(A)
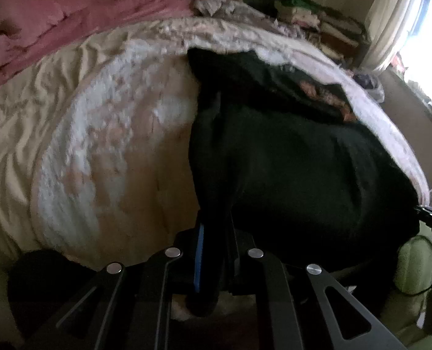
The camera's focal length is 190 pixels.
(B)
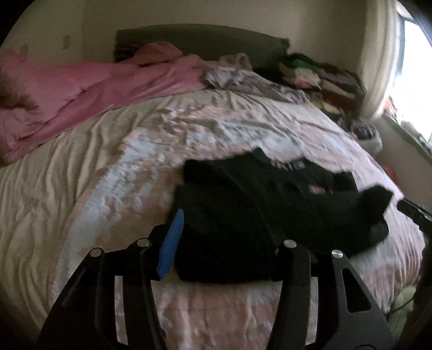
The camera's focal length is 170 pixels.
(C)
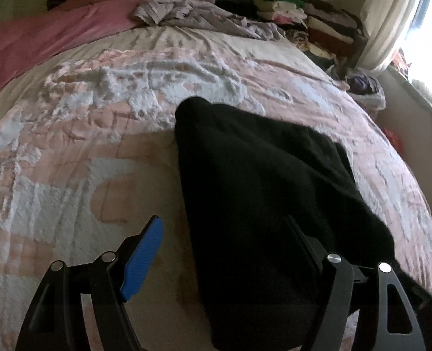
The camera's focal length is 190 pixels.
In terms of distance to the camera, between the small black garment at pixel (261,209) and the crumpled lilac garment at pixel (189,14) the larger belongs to the crumpled lilac garment.
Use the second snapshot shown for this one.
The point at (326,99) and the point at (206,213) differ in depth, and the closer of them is the point at (206,213).
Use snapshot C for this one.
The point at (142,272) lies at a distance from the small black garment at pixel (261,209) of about 8.5 centimetres.
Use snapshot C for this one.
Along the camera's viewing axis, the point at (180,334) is 11.2 centimetres out.
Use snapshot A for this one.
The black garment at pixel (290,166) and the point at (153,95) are 20.1 centimetres apart.
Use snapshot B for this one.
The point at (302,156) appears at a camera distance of 36.7 centimetres.
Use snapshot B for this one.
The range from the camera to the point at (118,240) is 18.6 centimetres.
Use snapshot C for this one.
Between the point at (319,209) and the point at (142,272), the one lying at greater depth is the point at (319,209).
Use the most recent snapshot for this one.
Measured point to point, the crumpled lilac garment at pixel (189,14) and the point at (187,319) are 99.1 centimetres apart.
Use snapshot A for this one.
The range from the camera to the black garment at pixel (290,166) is 19.4 centimetres.
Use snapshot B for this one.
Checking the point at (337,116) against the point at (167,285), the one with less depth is the point at (167,285).
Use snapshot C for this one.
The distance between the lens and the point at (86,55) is 37.9 centimetres.
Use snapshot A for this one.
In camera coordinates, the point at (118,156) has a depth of 17.1 centimetres.
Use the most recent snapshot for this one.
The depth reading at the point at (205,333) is 11.6 centimetres.
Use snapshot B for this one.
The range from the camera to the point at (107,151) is 33.2 centimetres.
